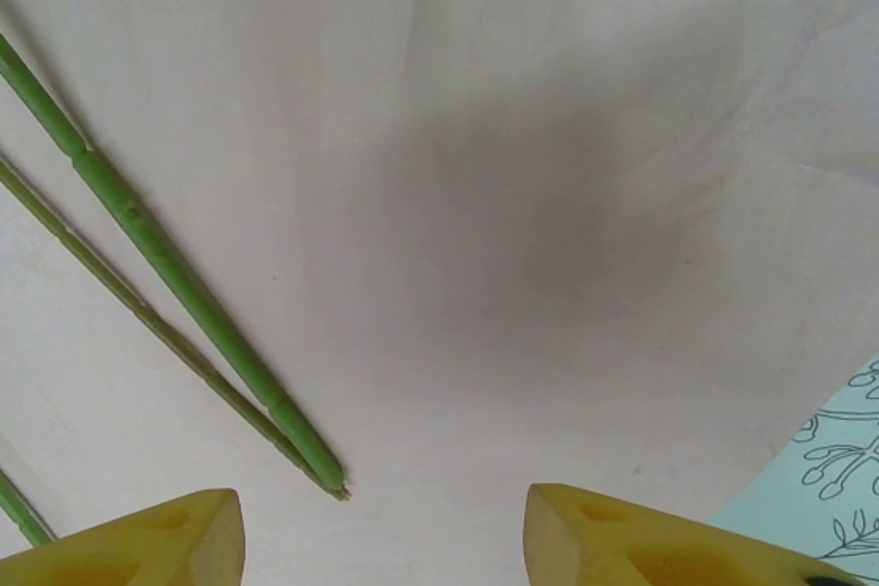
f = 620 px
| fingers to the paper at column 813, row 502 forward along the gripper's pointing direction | 0.032 meters |
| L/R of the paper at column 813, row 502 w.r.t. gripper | right |
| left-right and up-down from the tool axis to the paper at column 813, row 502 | 0.097 meters right, 0.031 meters down |
